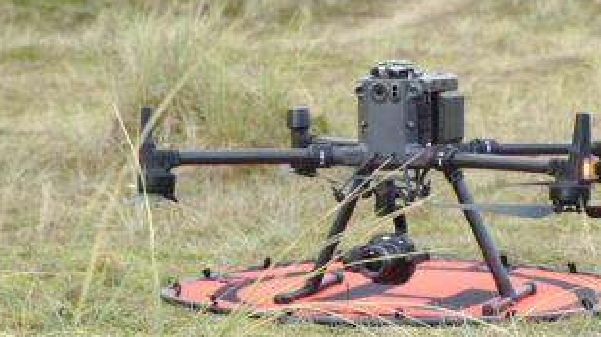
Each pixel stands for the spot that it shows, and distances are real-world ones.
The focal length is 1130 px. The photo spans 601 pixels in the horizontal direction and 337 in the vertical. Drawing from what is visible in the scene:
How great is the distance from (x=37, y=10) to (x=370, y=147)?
1515 cm

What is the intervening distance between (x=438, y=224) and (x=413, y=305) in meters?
2.17

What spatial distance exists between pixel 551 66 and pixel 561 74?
1.35 ft

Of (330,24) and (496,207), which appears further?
(330,24)

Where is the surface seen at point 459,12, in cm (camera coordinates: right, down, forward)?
(270, -264, 1914)

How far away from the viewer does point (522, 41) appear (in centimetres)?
1381

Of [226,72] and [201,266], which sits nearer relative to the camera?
[201,266]

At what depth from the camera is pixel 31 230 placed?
227 inches

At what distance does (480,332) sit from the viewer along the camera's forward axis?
343 centimetres

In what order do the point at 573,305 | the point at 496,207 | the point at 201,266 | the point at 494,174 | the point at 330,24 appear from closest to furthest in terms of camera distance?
the point at 496,207 < the point at 573,305 < the point at 201,266 < the point at 494,174 < the point at 330,24

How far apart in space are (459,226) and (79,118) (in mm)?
2895

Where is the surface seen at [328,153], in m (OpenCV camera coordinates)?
(0.10, -0.06, 4.13)

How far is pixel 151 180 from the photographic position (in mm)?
4121

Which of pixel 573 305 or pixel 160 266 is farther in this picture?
pixel 160 266

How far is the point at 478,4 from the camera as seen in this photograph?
1973cm

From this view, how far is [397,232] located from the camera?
4179 millimetres

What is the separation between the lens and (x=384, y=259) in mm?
3821

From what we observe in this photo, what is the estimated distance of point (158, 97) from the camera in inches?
293

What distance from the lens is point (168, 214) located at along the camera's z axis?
20.5 feet

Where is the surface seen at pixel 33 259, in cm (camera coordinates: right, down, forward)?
(-119, 41, 508)

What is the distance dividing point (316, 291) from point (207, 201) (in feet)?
7.37

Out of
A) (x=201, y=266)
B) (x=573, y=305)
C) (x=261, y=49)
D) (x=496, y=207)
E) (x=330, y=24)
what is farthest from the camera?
(x=330, y=24)

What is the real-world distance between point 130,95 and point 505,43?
7257mm
